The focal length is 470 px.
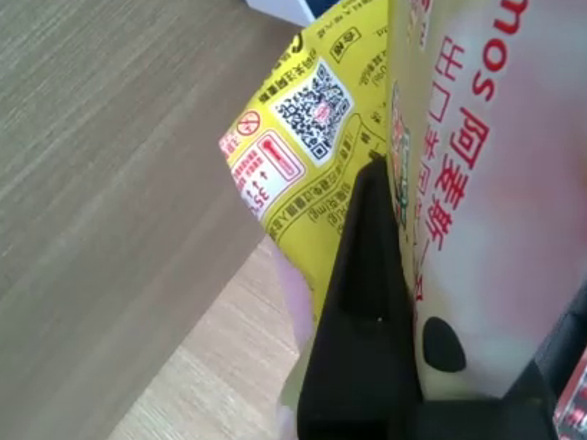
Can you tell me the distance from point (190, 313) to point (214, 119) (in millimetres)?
189

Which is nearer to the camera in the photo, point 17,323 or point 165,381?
point 17,323

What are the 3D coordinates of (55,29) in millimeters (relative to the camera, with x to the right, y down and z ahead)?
(-116, -94, 240)

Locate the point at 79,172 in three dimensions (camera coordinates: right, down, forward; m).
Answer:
(-0.127, -0.029, 0.296)

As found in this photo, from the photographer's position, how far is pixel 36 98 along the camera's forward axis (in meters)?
0.253

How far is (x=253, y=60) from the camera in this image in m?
0.351

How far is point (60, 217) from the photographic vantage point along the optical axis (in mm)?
303

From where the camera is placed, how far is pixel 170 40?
0.953 feet

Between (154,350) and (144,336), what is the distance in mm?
27

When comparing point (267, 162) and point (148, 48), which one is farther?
point (148, 48)

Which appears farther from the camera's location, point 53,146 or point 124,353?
point 124,353

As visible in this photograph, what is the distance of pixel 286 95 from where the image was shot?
138 millimetres

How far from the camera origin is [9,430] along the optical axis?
374mm

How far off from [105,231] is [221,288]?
15.7 cm

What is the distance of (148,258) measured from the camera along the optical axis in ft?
1.229

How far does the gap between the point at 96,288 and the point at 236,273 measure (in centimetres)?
14.3

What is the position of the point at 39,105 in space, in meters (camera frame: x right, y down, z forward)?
(-0.131, -0.060, 0.256)

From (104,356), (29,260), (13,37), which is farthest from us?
(104,356)

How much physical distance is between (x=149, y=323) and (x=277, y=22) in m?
0.268

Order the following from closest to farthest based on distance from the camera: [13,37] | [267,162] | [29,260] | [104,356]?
1. [267,162]
2. [13,37]
3. [29,260]
4. [104,356]

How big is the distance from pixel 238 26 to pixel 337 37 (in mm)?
214

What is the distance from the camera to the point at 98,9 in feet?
0.819

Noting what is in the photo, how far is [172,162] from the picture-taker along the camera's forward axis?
1.135ft
